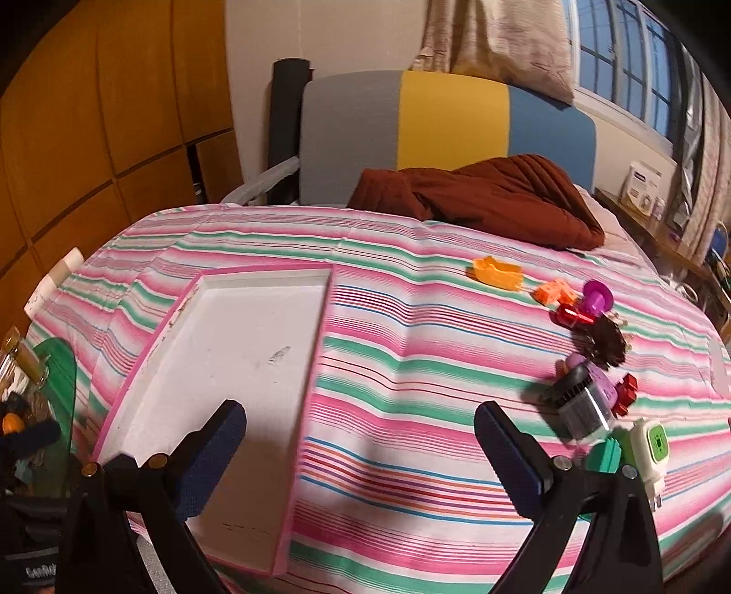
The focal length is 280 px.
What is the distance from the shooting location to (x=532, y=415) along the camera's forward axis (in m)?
0.199

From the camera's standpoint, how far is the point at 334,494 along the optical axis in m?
0.165

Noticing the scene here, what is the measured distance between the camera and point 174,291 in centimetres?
34.9

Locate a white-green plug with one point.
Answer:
(649, 450)

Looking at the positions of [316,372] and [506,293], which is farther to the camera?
[506,293]

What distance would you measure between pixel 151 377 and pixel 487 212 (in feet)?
1.746

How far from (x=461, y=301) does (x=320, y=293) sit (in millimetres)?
162

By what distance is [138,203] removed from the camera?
0.720 meters

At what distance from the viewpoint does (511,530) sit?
5.20 inches

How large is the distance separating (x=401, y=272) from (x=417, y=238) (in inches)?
3.91

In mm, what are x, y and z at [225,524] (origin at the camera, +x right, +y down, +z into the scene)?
(-94, 145, 142)

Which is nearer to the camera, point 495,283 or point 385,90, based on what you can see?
point 495,283

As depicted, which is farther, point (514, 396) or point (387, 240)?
point (387, 240)

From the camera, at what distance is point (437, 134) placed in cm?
76.6

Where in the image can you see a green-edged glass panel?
(60, 411)

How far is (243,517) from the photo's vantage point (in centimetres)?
14.8

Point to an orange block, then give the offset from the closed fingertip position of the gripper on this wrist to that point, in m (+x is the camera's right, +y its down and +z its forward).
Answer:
(553, 293), offset (0.246, -0.070, 0.165)

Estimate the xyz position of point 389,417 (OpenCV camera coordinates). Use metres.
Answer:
(0.024, 0.079, 0.214)

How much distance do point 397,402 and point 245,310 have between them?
197 millimetres

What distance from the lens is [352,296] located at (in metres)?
0.312

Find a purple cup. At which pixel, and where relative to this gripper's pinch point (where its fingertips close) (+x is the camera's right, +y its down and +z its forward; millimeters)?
(596, 297), offset (315, -65, 144)

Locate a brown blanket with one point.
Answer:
(494,197)

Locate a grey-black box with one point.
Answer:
(580, 405)
